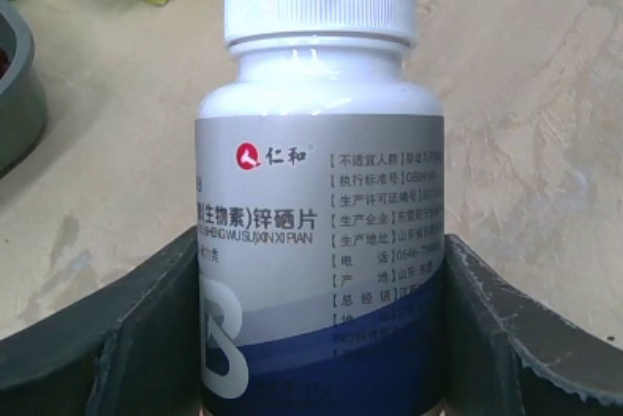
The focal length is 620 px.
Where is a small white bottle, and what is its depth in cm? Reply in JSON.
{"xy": [321, 144], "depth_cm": 10.4}
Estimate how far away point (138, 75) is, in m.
0.435
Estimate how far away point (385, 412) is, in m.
0.109
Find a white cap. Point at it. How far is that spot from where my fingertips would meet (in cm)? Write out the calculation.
Where the fingertips would meet: pixel (326, 250), depth ≈ 14.8 cm
White cap: pixel (290, 0), depth ≈ 10.9 cm
Forward = object depth − fingertip depth = 10.9 − 14.8 = -3.9 cm
Right of the fingertips ≈ -0.4 cm
Down from the fingertips ≈ -5.1 cm
Total distance = √(forward² + right² + down²) = √((-3.9)² + (-0.4)² + (-5.1)²) = 6.4 cm
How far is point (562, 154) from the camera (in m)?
0.360
